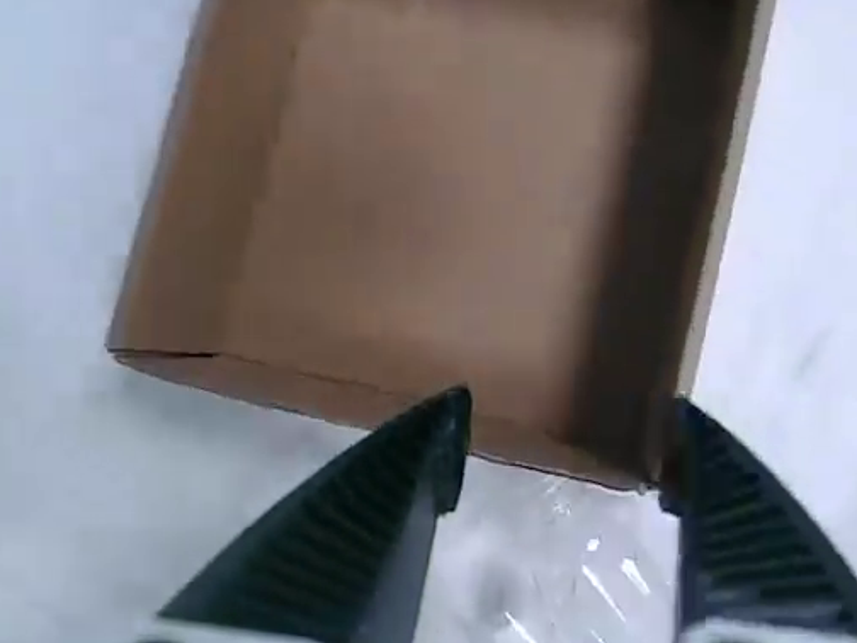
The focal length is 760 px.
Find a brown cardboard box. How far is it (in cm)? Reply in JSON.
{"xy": [456, 135], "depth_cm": 26.2}
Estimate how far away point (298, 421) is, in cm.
25.9
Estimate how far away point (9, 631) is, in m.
0.265
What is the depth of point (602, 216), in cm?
25.3
